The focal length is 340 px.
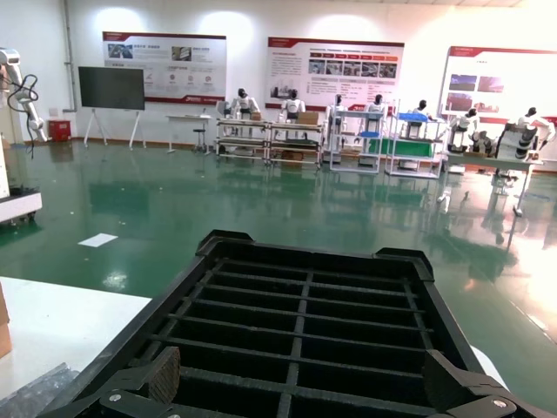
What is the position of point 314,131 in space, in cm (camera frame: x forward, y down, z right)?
(588.8, -138.3, 59.0)

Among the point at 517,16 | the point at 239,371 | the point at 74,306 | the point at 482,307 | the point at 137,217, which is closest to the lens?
the point at 239,371

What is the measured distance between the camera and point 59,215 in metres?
3.204

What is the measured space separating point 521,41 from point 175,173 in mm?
6076

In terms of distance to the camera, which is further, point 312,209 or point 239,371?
point 312,209

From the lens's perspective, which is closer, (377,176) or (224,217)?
(224,217)

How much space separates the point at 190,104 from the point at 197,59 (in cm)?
82.6

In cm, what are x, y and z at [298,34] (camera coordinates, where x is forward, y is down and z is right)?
(614.0, -320.2, 33.6)

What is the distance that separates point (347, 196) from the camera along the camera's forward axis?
435.1 cm

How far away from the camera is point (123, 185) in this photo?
14.309ft

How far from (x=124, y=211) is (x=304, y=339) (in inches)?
135.81

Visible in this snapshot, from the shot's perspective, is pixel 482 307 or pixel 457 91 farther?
pixel 457 91

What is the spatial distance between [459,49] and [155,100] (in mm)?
5588

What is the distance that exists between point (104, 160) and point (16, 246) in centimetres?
345.0

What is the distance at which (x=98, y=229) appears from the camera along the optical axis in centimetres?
293.7

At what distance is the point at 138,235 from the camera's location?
286.1cm

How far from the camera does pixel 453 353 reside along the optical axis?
0.337 m

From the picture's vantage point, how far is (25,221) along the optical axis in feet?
9.872

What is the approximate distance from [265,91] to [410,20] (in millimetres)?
2786

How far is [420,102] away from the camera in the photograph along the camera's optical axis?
19.248 ft

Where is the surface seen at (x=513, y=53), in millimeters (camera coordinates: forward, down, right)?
(5630, -2635, 3901)

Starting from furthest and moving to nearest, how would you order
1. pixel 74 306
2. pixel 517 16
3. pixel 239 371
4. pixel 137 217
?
pixel 517 16 > pixel 137 217 > pixel 74 306 > pixel 239 371

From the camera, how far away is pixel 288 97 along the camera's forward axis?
20.946ft
